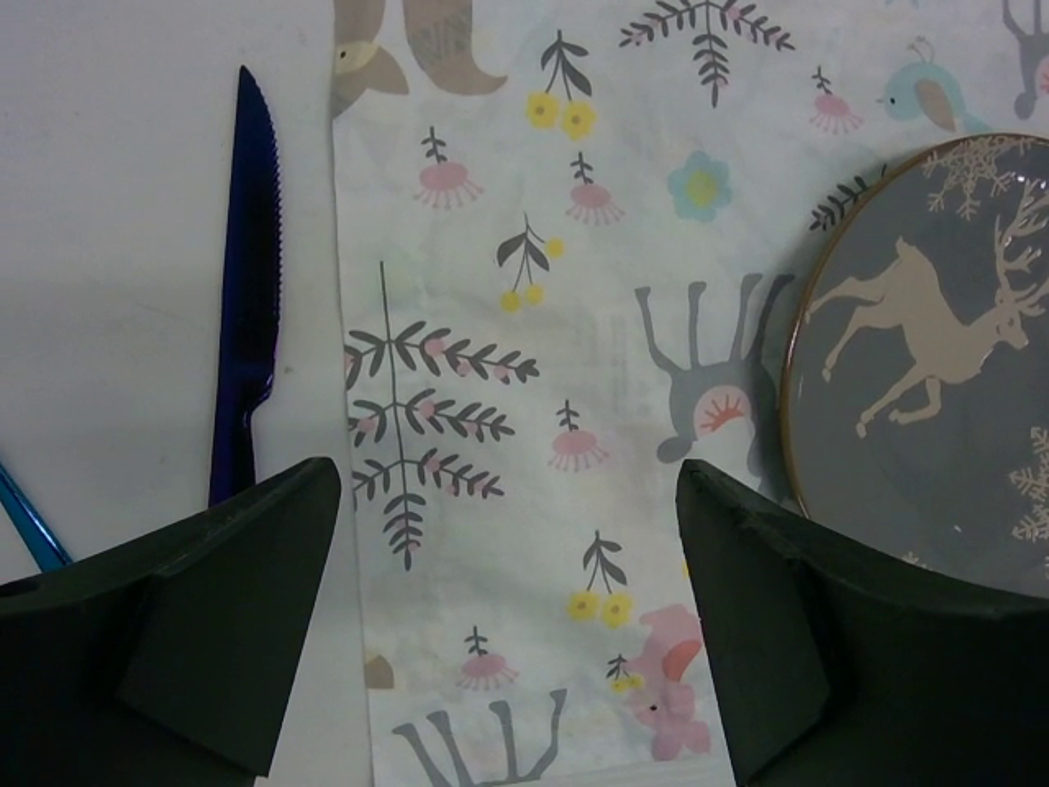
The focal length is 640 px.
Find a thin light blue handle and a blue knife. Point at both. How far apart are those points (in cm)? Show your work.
Thin light blue handle: at (49, 553), depth ~ 22.7 cm
Blue knife: at (253, 220), depth ~ 22.8 cm
Difference in the image plane ~ 14.0 cm
Depth difference = 22.8 - 22.7 = 0.1 cm
Straight-line distance = sqrt(difference in the image plane**2 + depth difference**2) = sqrt(14.0**2 + 0.1**2) = 14.0 cm
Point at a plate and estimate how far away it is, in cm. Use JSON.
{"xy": [915, 392], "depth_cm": 28.1}
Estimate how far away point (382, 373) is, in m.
0.243
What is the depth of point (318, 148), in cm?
23.1
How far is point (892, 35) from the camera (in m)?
0.269
